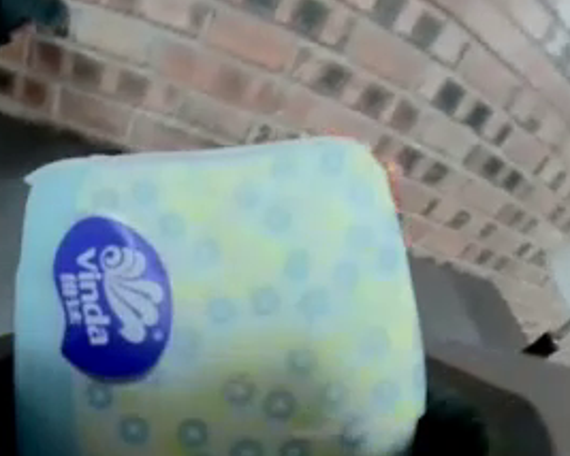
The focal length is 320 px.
1. By what amount is the spot at [432, 69] deeper than the spot at [99, 15] in m? A rough figure will do. Number only.
0.12
2. By what amount is the spot at [154, 141] deeper than the spot at [381, 13] in m? A rough figure will do. Number only.
0.07
3. By what amount is the spot at [500, 199] deeper than the spot at [489, 13] in m? A rough figure will do. Number only.
0.24
4. Guess how far the spot at [69, 58] is from the lens. Report lengths in m. A rough figure will do. Number only.
0.34
5. How far does the spot at [69, 58] sit from the spot at [99, 15] in m? A rough figure will do. Number only.
0.08
6. The spot at [500, 199] from the spot at [381, 13], distance in m? A rough figure will do. Number only.
0.46
7. How far off is the spot at [154, 141] from the spot at [432, 69] in m? A rough figure will do. Number only.
0.43
